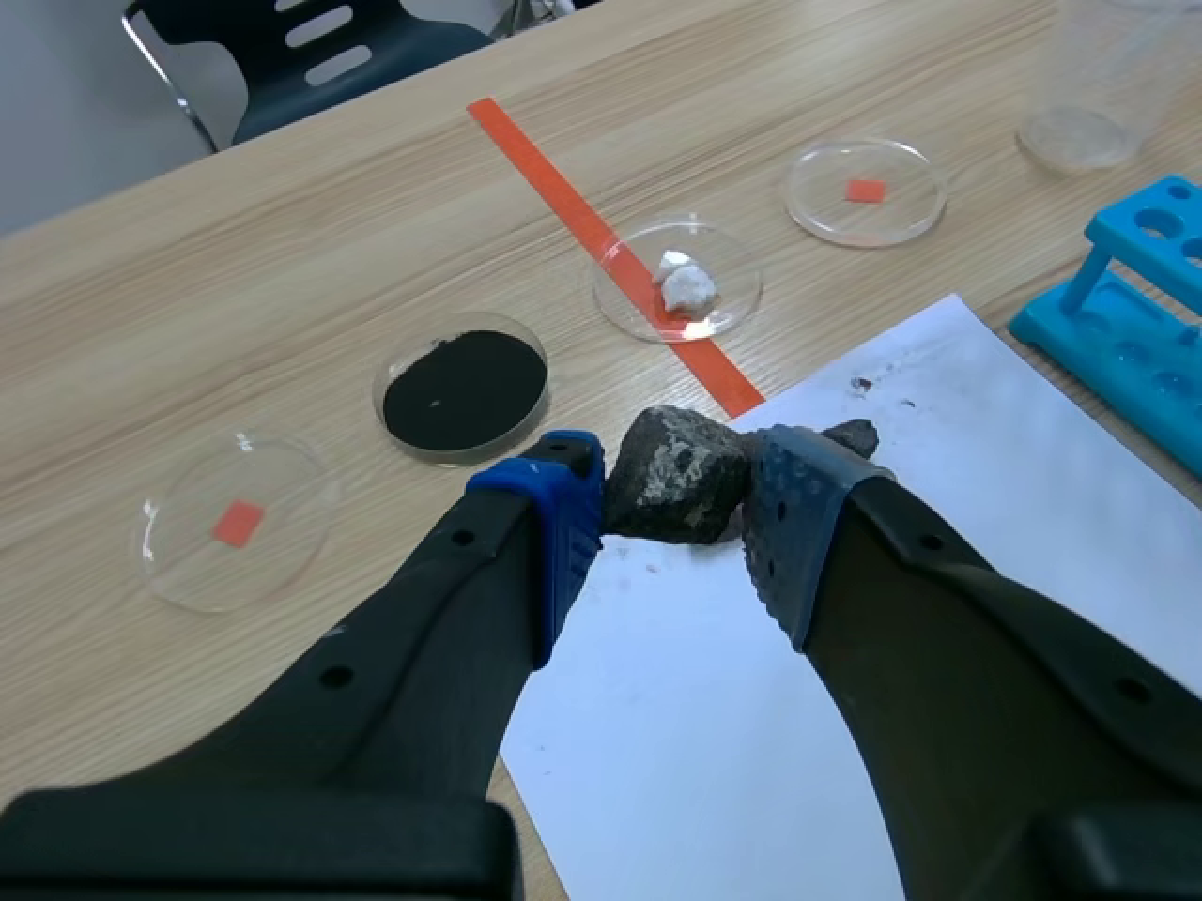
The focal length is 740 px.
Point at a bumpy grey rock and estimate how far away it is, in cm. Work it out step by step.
Position in the image: (678, 479)
Edge pixels: (666, 542), (687, 412)
Span in pixels = √((687 - 666)² + (542 - 412)²) = 132 px
Actual span ≈ 2.3 cm
Distance = focal length · actual span / span in pixels = 740 · 2.3 / 132 = 12.9 cm
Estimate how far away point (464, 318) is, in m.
0.398
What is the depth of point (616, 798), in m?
0.264
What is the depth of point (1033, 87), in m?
0.423
